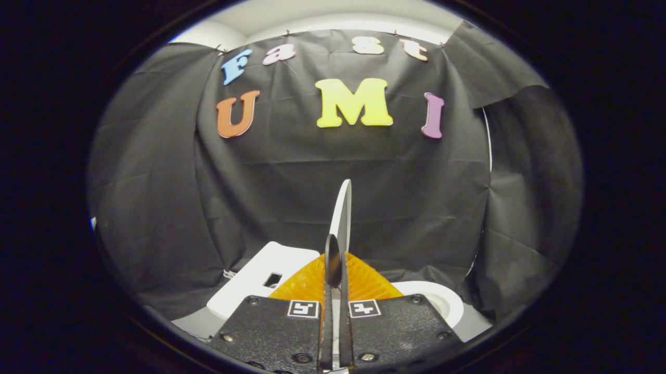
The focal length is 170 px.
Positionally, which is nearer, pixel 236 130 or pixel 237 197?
pixel 236 130

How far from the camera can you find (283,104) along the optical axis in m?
0.784

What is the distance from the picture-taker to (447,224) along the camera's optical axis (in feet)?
2.988

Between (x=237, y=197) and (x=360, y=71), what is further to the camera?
(x=237, y=197)

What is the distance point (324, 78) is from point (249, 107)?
18.85 inches

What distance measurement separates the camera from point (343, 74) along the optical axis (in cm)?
72.0

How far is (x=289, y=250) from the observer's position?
0.466 m

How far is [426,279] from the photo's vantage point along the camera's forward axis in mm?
933

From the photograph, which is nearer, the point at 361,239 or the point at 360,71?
the point at 360,71

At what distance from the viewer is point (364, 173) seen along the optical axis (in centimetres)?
88.9

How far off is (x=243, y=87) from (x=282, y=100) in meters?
0.336

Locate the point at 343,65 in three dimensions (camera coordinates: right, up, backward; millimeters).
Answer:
(31, 820, -700)

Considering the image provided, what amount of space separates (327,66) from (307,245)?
1.289 meters

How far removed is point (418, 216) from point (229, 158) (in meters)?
1.256

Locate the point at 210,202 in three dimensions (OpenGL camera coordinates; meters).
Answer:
(-0.891, -0.103, -0.925)

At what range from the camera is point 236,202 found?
0.961m

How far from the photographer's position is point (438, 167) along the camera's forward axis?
85.5cm
